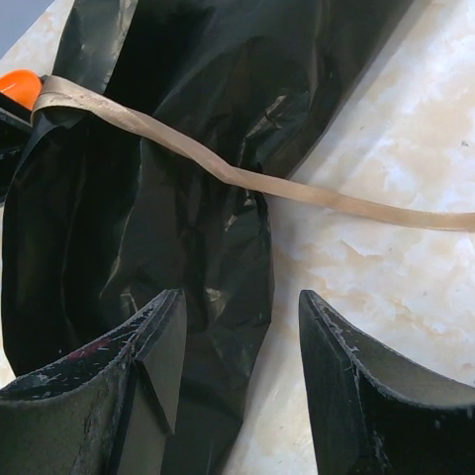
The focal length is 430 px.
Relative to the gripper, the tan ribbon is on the left.
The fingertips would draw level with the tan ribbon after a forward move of 10.4 centimeters.
